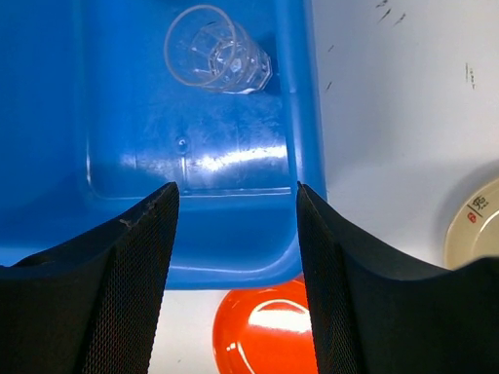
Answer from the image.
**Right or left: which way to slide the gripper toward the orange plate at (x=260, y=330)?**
Right.

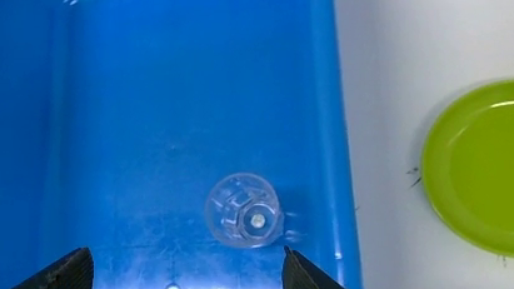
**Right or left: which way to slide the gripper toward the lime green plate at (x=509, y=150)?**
Right.

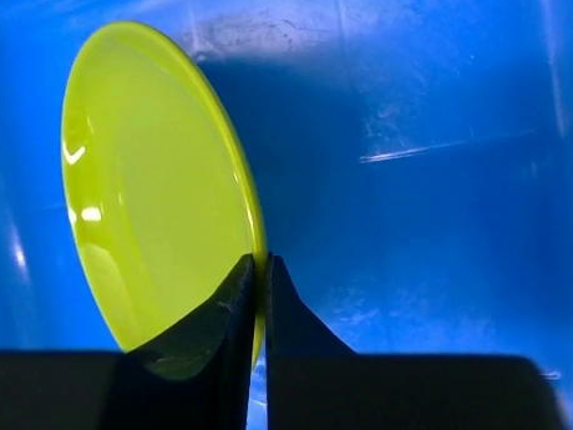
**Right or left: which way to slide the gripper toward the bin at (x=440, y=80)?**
Right.

